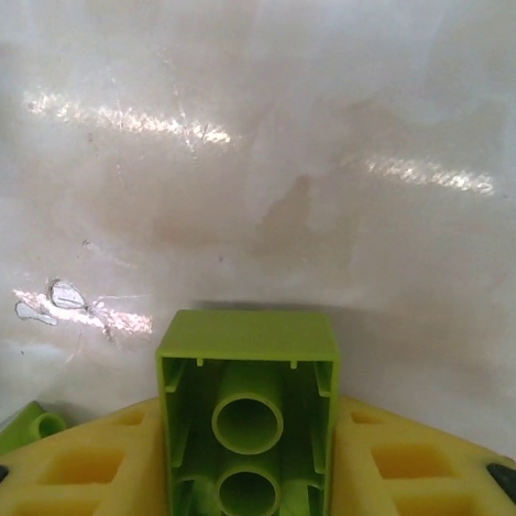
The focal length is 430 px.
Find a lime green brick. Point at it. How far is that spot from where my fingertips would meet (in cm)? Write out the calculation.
Where the fingertips would meet: pixel (242, 420), depth ≈ 9.3 cm
Lime green brick: pixel (248, 377), depth ≈ 8.1 cm
Forward = object depth - fingertip depth = 8.1 - 9.3 = -1.2 cm
Right of the fingertips ≈ 0.1 cm
Down from the fingertips ≈ -1.3 cm
Total distance = √(forward² + right² + down²) = √((-1.2)² + 0.1² + (-1.3)²) = 1.8 cm
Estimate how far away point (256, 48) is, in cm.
8.1
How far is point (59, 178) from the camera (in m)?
0.093
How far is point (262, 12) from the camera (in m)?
0.080
